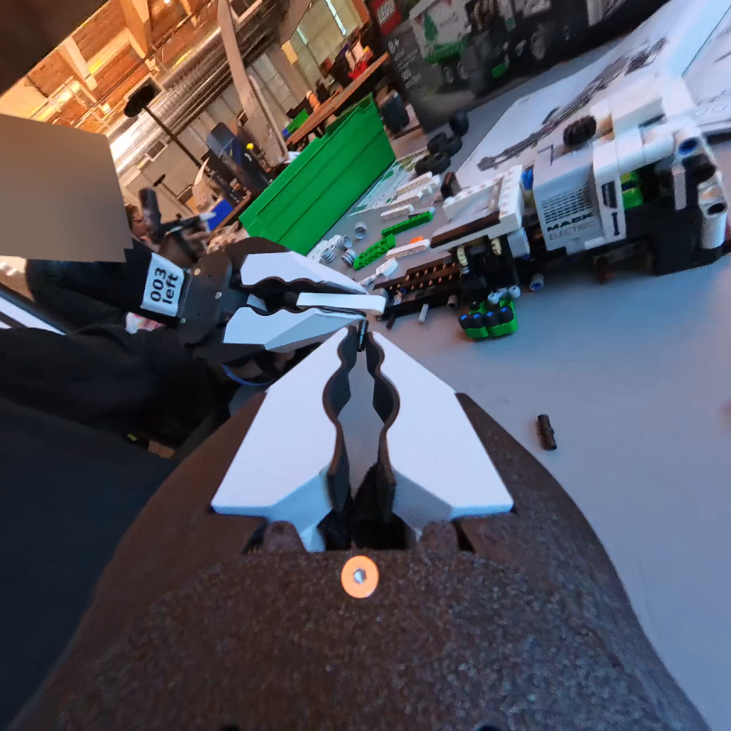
Operator: quick q: the spot at x=135, y=531 farther from cam than the spot at x=665, y=629?
Robot: nope
Operator: Along the camera's optical axis, how much farther is the spot at x=607, y=87 than the spot at x=193, y=500 (centimeters)? Just the number.
Robot: 17.4
Operator: Check if the spot at x=239, y=132 is closer to camera than the spot at x=615, y=540.
Robot: nope
Operator: What's the spatial distance between the spot at x=193, y=500 and the spot at x=497, y=131 (centimeters)? Just the number.
Robot: 46.8
Operator: Distance of the spot at x=497, y=131 from the lens (centimeters)? Just the number.
Robot: 36.2
